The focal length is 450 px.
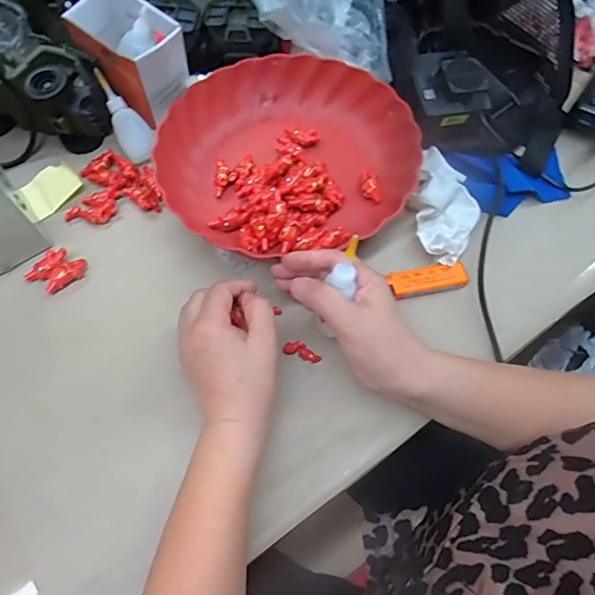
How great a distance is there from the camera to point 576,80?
516mm

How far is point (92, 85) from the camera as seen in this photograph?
0.452m

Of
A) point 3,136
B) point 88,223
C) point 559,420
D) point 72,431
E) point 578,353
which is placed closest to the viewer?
point 559,420

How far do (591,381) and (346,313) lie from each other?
7.59 inches

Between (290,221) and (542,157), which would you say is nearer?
(290,221)

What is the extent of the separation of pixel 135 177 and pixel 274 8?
0.220 m

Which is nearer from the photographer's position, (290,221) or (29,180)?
(290,221)

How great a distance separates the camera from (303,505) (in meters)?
0.335

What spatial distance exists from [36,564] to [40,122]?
414 millimetres

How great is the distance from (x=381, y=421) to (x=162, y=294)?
0.227 metres

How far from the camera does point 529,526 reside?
222mm

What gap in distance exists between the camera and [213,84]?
18.45 inches

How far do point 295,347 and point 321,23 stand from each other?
33.5 cm

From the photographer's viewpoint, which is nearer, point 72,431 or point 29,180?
point 72,431

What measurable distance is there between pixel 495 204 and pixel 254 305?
26.4 centimetres

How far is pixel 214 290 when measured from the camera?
1.098ft

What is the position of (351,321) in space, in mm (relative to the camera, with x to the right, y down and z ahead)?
(38, 17, 313)

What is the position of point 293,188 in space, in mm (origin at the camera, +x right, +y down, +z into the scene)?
(-4, -104, 429)

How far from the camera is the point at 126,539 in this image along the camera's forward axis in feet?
1.046

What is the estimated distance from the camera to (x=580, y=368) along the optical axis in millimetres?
1074

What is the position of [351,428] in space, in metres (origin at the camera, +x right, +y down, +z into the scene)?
(0.044, 0.105, 0.361)

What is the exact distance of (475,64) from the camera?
447mm

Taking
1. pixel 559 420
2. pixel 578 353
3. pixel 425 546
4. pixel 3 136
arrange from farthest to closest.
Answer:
pixel 578 353, pixel 3 136, pixel 559 420, pixel 425 546
